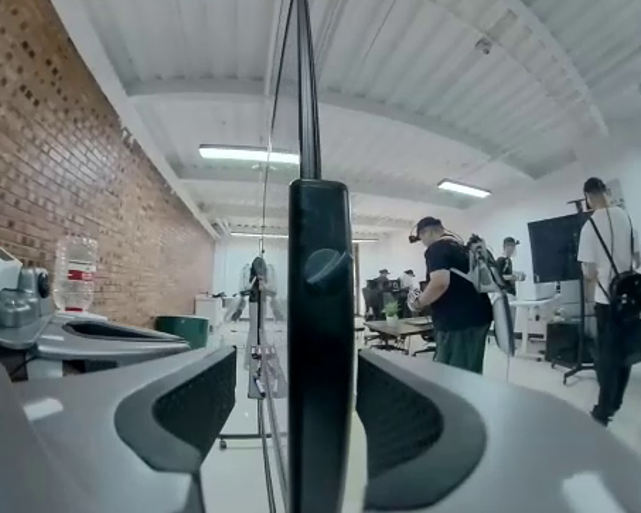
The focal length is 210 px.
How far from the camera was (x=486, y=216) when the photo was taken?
3.270 metres

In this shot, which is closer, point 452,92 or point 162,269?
point 452,92

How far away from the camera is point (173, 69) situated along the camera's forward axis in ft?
3.518

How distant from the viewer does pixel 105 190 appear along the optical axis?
1.047 metres

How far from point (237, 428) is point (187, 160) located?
2.977 m

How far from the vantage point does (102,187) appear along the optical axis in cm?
101.0

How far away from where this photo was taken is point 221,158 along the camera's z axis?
2.419 m

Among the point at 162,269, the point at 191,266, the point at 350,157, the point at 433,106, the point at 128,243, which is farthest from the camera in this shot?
the point at 191,266

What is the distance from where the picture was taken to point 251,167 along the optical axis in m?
2.678

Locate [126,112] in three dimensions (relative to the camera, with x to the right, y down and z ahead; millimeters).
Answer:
(-1492, -1129, 1066)

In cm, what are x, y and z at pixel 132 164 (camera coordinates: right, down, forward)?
(-158.7, -77.8, 132.6)

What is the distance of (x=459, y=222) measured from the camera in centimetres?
377.1

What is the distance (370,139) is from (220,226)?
122.72 inches

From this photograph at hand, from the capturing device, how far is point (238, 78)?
1306 millimetres

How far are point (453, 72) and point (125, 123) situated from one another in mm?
2653

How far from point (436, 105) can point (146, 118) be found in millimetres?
2818

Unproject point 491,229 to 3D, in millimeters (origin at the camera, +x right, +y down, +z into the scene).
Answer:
(2934, -424, 3172)

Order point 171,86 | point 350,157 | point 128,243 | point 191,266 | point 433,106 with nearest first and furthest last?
point 171,86
point 128,243
point 433,106
point 350,157
point 191,266

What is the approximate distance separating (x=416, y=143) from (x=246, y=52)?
6.539 ft

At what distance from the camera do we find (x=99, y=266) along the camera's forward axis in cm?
106.3

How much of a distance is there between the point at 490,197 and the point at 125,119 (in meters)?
4.978

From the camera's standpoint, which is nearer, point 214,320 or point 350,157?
point 350,157

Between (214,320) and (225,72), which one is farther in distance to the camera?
(214,320)
